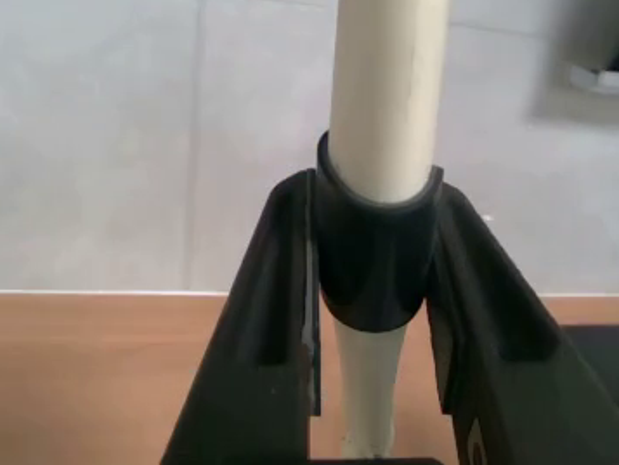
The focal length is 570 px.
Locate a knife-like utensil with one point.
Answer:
(392, 40)

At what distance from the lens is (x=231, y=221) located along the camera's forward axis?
2.626ft

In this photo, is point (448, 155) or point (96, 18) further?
point (448, 155)

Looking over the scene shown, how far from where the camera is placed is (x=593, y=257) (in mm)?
881

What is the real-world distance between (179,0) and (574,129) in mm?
541

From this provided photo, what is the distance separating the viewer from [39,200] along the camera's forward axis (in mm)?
726

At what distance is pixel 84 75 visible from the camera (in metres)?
0.648

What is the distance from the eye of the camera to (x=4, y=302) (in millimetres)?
710

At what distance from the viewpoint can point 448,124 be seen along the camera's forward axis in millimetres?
743

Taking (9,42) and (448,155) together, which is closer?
(9,42)

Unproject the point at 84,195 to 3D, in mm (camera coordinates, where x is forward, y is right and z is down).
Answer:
(730, -286, -48)

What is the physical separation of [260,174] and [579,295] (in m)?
0.570

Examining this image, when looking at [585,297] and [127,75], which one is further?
[585,297]

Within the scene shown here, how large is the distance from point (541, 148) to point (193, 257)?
51.3cm

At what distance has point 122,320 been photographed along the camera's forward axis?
72.4 cm

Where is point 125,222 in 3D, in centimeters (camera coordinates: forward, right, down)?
(76.9, -24.6, -1.3)

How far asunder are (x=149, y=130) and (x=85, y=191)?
11.8 centimetres

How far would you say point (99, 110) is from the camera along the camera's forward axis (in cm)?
67.4
